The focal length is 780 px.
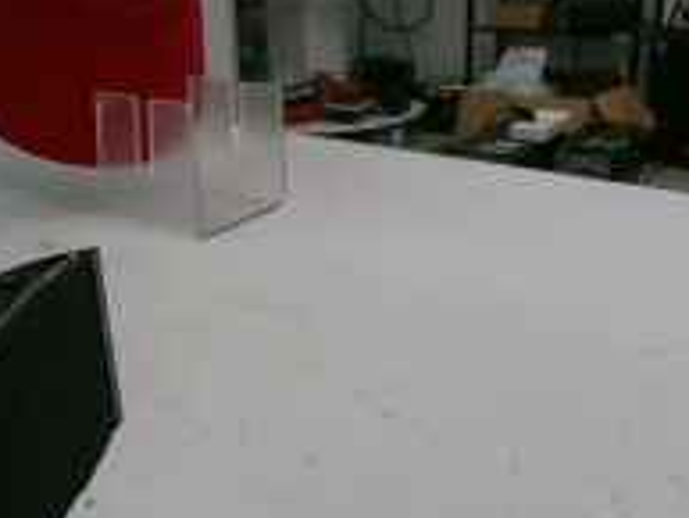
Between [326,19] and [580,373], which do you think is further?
[326,19]

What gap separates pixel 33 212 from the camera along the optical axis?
0.435 m

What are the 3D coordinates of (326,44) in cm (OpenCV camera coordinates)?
(-7.0, -92.8, 335.6)

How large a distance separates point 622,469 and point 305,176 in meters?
0.319

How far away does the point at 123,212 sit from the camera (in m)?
0.421

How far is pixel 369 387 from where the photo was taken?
0.253 meters

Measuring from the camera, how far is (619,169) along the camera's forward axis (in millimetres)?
1834

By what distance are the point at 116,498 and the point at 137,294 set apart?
13.2 centimetres

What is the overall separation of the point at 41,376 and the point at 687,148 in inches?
121.36

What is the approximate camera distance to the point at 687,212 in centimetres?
40.4

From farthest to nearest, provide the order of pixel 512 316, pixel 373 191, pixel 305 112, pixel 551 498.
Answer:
1. pixel 305 112
2. pixel 373 191
3. pixel 512 316
4. pixel 551 498

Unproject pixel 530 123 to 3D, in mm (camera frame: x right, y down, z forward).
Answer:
(453, -330, 1855)

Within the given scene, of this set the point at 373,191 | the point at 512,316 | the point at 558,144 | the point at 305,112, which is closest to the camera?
the point at 512,316

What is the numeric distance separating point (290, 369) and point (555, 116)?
1.789m

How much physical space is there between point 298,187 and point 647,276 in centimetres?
21.8

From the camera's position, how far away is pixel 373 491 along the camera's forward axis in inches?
8.08

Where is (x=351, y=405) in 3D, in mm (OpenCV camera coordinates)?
(3, 46, 244)

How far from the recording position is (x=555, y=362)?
0.860 feet

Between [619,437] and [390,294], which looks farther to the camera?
[390,294]

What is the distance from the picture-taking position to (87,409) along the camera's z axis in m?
0.088

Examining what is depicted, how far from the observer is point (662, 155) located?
9.426ft

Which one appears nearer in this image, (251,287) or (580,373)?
(580,373)

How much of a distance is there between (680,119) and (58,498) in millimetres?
3065
